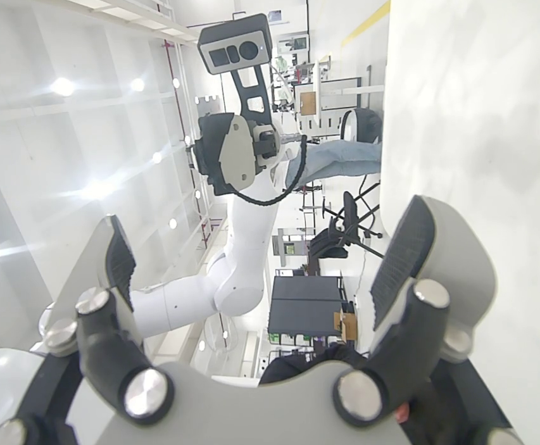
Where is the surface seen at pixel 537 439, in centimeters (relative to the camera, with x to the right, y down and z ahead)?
(17.0, 13.7, 20.4)

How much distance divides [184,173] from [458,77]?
7181 millimetres

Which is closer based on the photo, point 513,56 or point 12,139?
point 513,56

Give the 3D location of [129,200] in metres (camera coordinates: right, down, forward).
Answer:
(-2.773, -0.461, 5.375)

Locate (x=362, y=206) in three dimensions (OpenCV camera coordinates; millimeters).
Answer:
(1104, -216, 3463)

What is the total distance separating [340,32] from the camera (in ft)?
12.651

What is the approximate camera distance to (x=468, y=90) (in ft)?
0.809

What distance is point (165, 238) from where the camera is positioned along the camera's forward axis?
6.340 m

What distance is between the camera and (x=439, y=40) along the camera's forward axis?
28.7 cm

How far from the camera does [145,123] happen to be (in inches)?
224.09

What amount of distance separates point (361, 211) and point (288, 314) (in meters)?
2.562

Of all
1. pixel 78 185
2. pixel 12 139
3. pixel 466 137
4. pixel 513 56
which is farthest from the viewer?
pixel 78 185

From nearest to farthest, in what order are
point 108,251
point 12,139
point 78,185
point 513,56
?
point 108,251 → point 513,56 → point 12,139 → point 78,185

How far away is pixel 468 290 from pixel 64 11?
20.629 ft

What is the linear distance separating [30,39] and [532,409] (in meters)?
5.818

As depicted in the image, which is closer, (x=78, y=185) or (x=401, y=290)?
(x=401, y=290)

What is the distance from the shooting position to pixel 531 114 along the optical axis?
18.4 centimetres

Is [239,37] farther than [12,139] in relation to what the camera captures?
No

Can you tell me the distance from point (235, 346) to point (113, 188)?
4.036 metres

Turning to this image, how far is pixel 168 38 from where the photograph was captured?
6063 mm

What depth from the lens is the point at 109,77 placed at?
16.053 ft

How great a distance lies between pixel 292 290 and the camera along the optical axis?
5.398m

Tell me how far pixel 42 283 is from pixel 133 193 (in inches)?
83.00
